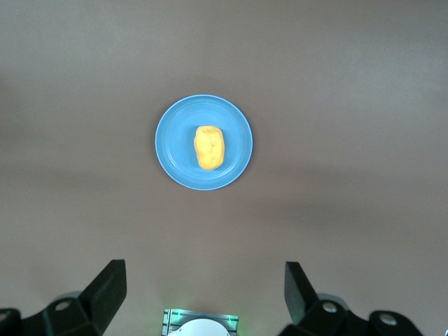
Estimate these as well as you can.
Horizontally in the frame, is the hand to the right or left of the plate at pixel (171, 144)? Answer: right
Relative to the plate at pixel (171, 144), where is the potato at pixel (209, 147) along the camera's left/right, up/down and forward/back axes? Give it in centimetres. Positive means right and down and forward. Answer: 8.2, 0.9, -3.8
